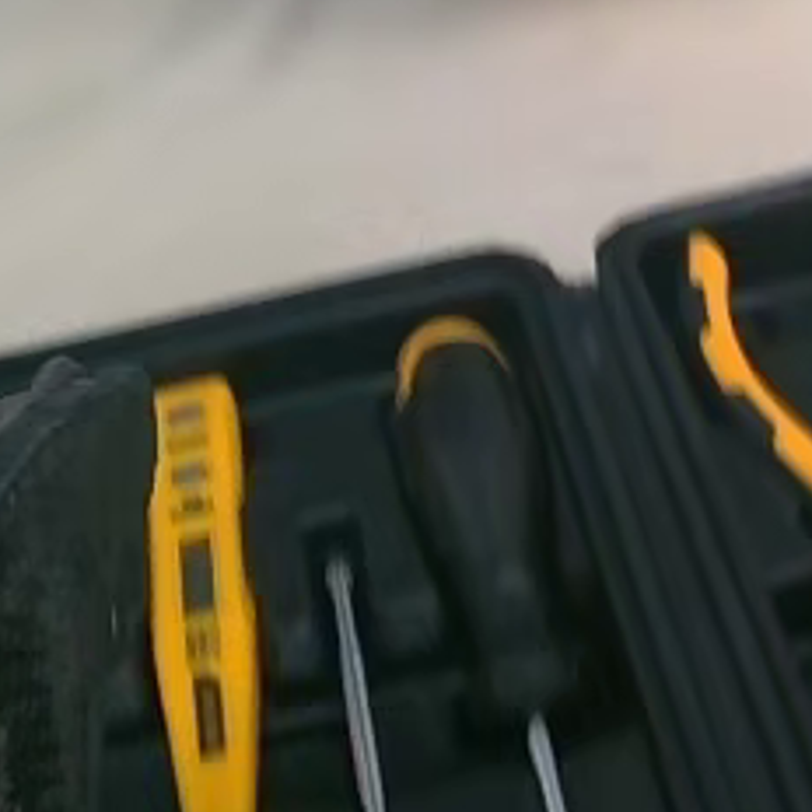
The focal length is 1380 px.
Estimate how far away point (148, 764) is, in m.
0.227
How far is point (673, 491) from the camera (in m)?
0.239
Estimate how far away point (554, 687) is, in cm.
22.0
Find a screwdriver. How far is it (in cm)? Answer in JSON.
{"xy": [197, 575], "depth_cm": 24.3}
